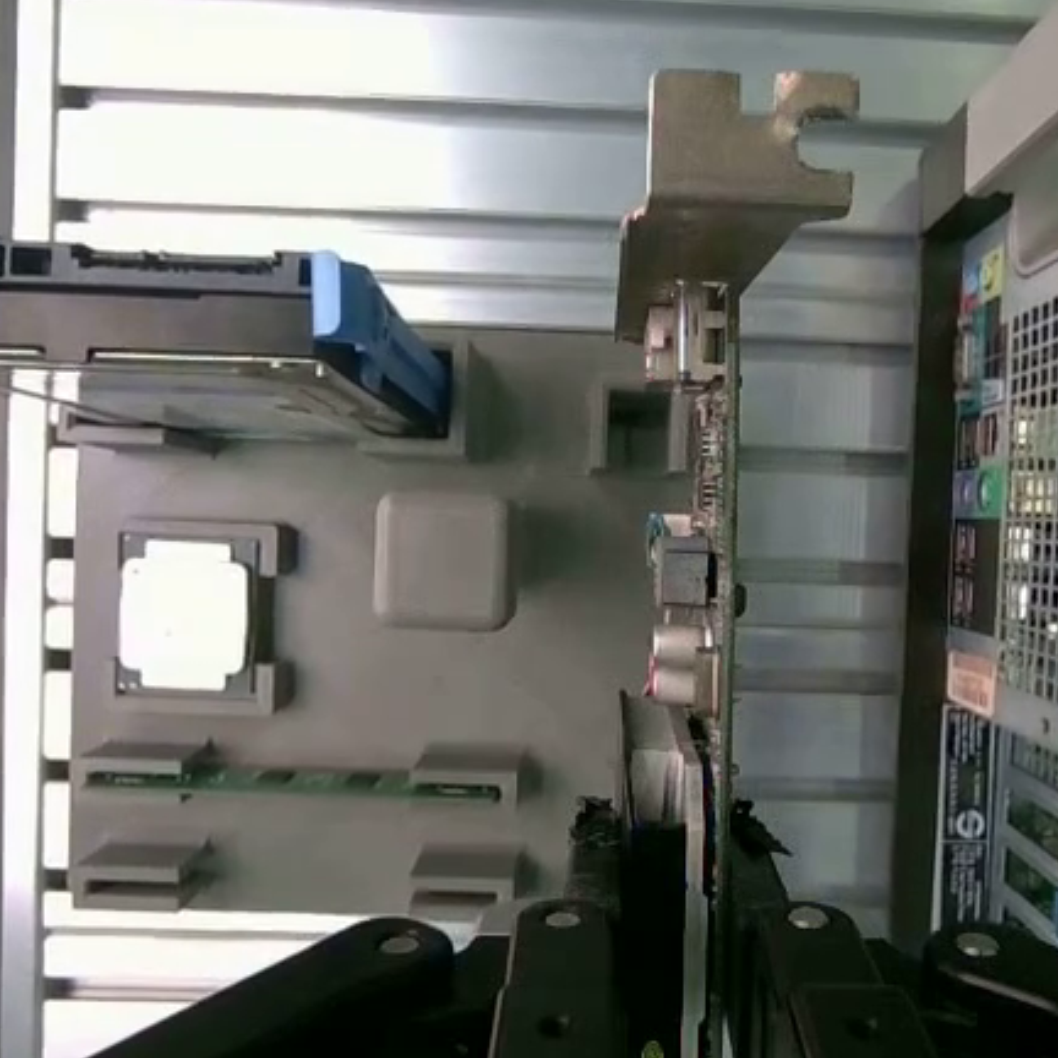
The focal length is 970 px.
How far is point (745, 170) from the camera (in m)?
0.11
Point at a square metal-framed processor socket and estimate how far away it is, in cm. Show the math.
Position in the image: (197, 581)
Edge pixels: (201, 714), (207, 523)
Apparent size = √((207 - 201)² + (714 - 523)²) = 191 px
Actual size ≈ 6.5 cm
Distance = focal length × actual size / apparent size = 970 × 6.5 / 191 = 33.0 cm
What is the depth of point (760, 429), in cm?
34.8
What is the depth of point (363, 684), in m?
0.34
